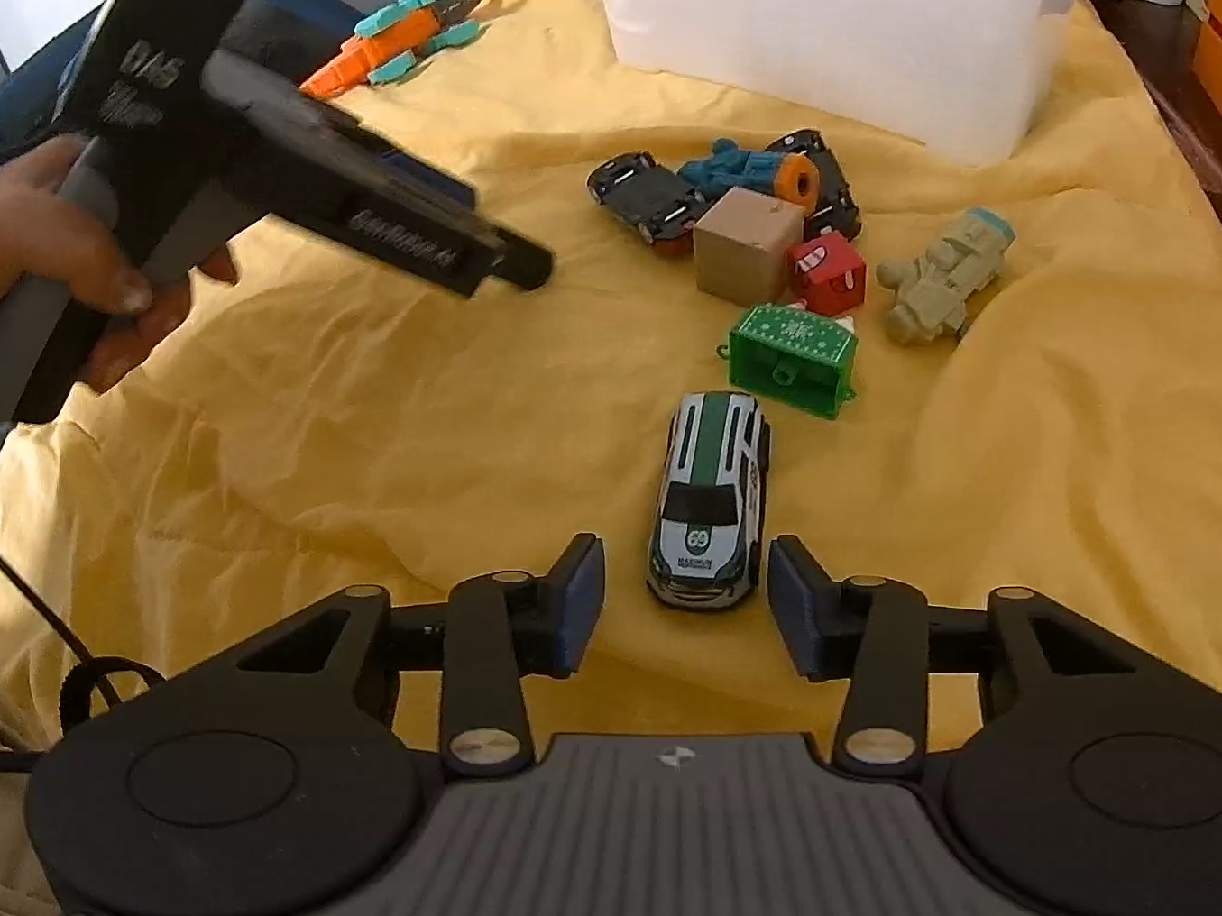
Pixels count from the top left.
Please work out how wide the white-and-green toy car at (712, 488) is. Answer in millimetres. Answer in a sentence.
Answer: From the image, the width of the white-and-green toy car at (712, 488) is estimated at 27 millimetres.
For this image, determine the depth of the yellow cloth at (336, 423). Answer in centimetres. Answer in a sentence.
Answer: The yellow cloth at (336, 423) has a depth from the camera of 21.6 centimetres.
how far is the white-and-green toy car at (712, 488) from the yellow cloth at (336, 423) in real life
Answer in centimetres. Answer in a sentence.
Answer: The direct distance between the yellow cloth at (336, 423) and the white-and-green toy car at (712, 488) works out to 14.0 centimetres.
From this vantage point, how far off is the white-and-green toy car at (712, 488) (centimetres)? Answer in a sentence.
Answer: In this image, the depth of the white-and-green toy car at (712, 488) is roughly 16.9 centimetres.
